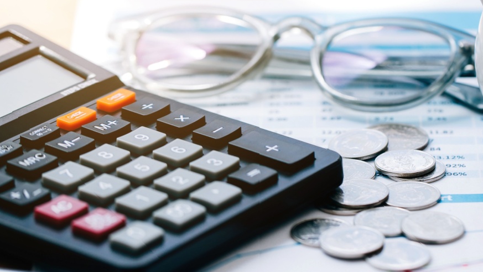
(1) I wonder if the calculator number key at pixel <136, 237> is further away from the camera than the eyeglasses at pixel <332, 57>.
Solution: No.
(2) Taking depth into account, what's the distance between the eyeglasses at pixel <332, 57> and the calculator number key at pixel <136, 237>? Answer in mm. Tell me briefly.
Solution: Looks like 180mm.
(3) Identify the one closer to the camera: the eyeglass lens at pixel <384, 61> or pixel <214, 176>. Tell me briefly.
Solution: Pixel <214, 176>, I think.
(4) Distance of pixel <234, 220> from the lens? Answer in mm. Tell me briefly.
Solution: I'd estimate 329mm.
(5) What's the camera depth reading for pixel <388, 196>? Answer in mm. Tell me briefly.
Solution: 368mm from the camera.
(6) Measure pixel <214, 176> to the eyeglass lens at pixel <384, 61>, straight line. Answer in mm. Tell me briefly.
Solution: Estimated: 158mm.
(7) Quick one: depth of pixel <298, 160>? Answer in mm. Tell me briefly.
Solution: It's 351mm away.
